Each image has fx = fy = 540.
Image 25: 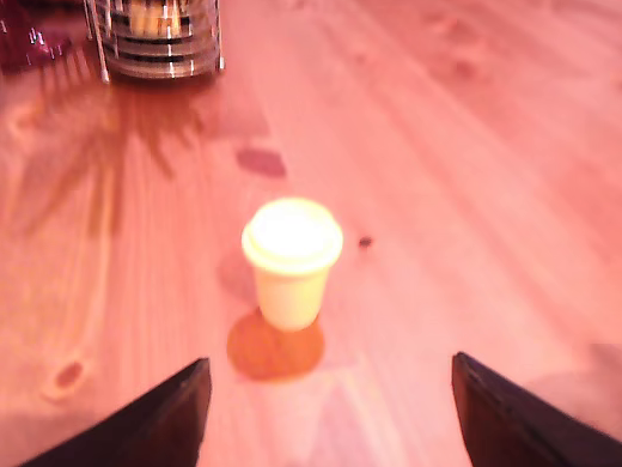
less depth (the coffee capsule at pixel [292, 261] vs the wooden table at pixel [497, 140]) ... The coffee capsule
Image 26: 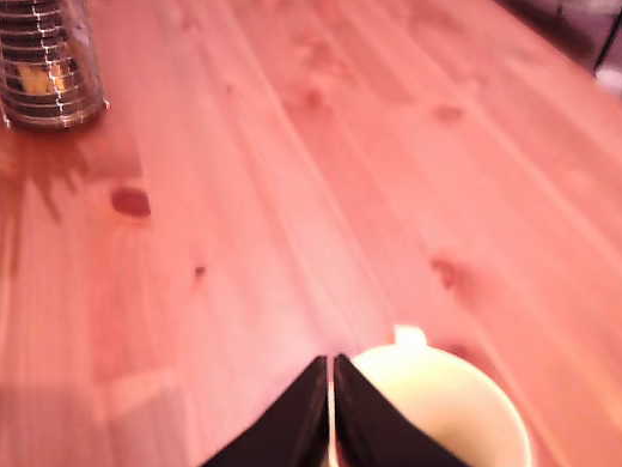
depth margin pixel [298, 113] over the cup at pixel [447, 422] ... 27.0 centimetres
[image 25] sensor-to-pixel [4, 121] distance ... 34.0 centimetres
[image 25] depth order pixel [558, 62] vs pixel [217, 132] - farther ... Pixel [558, 62]
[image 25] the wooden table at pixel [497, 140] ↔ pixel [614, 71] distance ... 18.5 centimetres
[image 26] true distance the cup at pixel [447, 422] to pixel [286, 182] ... 24.9 centimetres
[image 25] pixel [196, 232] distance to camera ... 26.1 centimetres
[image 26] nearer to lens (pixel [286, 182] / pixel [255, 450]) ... Pixel [255, 450]
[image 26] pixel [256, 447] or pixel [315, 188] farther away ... Pixel [315, 188]
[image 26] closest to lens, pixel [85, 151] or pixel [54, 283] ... Pixel [54, 283]
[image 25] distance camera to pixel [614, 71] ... 45.7 centimetres
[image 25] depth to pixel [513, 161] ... 33.1 centimetres
